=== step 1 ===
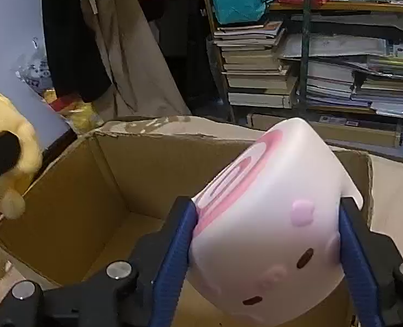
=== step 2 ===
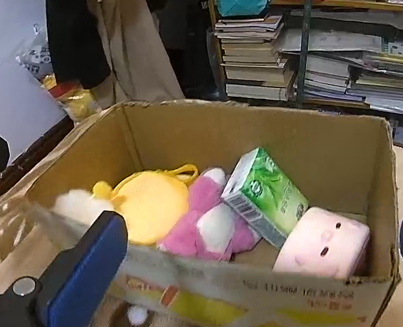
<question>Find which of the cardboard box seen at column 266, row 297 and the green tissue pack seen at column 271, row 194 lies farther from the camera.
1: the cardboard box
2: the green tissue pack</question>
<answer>2: the green tissue pack</answer>
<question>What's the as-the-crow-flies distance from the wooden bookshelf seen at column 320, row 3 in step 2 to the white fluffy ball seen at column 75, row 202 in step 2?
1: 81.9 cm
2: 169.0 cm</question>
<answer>1: 81.9 cm</answer>
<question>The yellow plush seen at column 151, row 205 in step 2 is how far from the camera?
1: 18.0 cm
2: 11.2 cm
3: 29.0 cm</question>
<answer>3: 29.0 cm</answer>
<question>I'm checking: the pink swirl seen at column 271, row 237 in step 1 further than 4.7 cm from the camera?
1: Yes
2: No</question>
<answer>1: Yes</answer>
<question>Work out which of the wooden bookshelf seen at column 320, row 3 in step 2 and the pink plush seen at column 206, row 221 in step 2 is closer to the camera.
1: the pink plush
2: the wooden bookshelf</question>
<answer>1: the pink plush</answer>
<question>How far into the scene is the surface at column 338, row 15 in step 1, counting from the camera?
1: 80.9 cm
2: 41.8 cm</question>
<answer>1: 80.9 cm</answer>
